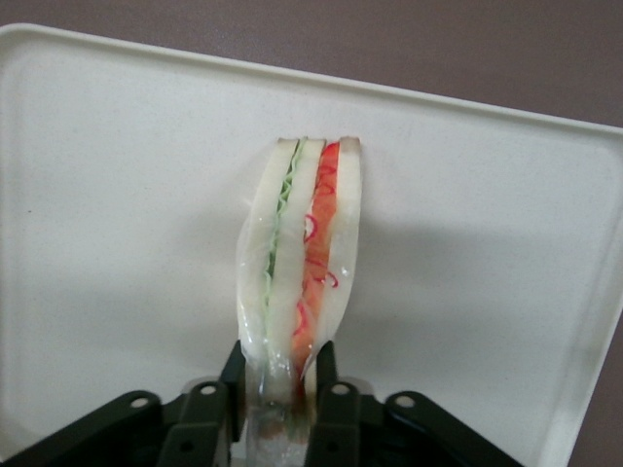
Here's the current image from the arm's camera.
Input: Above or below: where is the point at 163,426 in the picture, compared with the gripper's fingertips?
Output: Below.
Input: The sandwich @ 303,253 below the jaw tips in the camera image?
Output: No.
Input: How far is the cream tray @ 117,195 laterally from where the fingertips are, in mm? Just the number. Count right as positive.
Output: -100
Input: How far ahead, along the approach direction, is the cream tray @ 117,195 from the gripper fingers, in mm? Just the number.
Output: 65
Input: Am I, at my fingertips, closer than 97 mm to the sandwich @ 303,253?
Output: Yes.
